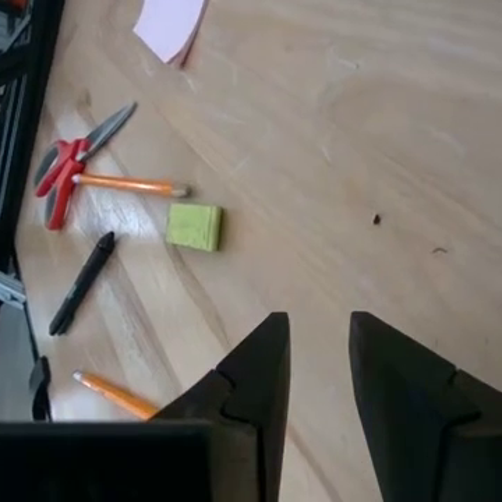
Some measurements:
Q1. Would lifting the scissors at 59,176 straight up in the picture leave it on the left side of the image?
A1. yes

Q2. If the photo were rotated a quarter turn clockwise, would the black pen at 63,320 end up nearer the top or bottom?
A2. top

